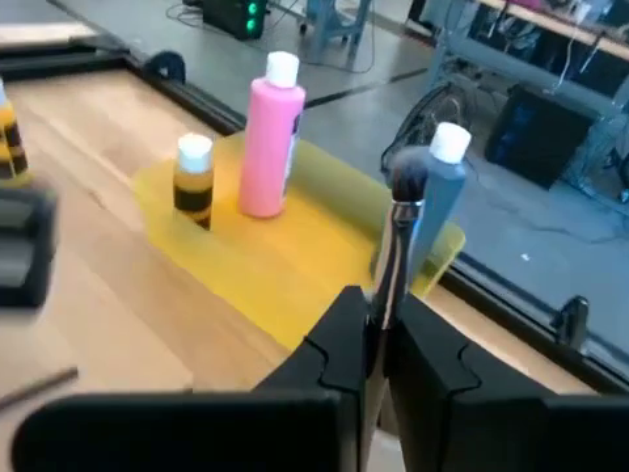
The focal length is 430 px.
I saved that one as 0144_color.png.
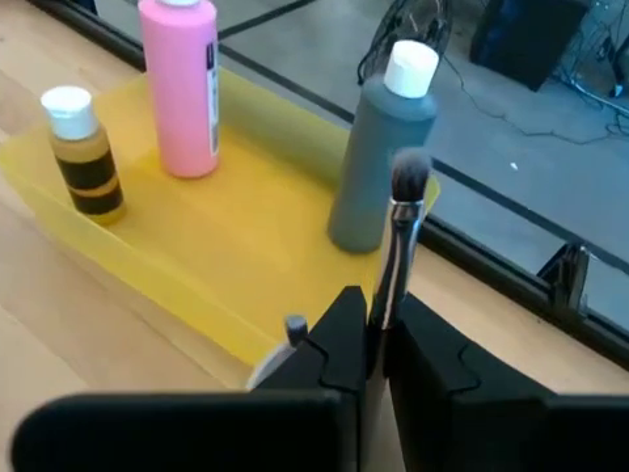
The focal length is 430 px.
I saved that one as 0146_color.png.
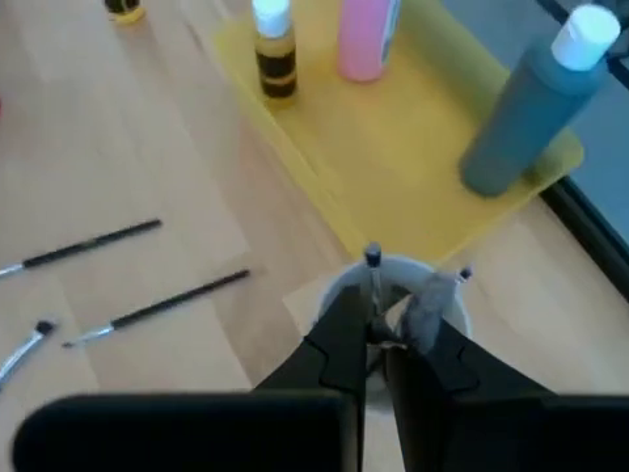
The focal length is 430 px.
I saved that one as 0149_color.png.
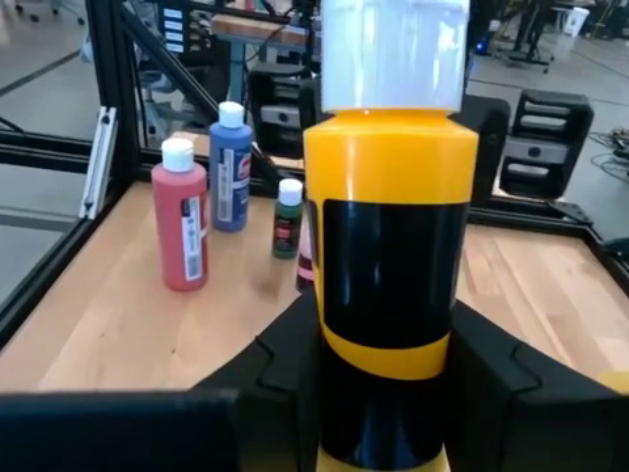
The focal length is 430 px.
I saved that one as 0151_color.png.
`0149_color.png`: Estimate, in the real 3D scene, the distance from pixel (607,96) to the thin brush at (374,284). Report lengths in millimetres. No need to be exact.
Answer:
1685
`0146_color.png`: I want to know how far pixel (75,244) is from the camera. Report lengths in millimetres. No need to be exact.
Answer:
304
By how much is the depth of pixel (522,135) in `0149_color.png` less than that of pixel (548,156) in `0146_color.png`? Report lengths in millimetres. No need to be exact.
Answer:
1726
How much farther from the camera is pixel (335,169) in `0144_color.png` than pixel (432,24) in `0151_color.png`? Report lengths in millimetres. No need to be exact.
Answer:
394
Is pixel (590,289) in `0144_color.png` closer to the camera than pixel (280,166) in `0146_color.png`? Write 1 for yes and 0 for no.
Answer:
0
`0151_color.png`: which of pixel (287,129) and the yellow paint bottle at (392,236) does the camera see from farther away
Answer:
pixel (287,129)
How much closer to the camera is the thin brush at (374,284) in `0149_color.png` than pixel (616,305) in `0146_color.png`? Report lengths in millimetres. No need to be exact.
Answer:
1227
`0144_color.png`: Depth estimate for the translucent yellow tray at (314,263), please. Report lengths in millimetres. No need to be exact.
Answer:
423
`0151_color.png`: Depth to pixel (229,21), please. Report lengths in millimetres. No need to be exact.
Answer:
1669
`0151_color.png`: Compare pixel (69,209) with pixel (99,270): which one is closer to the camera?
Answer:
pixel (99,270)
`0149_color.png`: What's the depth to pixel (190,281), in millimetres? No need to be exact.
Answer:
335
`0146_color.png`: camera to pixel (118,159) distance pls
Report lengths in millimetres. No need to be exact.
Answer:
369
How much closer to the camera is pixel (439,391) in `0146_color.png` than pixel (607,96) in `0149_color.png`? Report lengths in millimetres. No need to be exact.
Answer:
1391
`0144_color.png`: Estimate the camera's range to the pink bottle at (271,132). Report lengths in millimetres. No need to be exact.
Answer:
393
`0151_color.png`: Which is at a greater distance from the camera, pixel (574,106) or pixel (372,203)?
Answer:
pixel (574,106)
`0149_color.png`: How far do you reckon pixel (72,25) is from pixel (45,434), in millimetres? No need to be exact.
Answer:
502
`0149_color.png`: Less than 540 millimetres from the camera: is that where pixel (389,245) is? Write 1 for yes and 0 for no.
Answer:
1
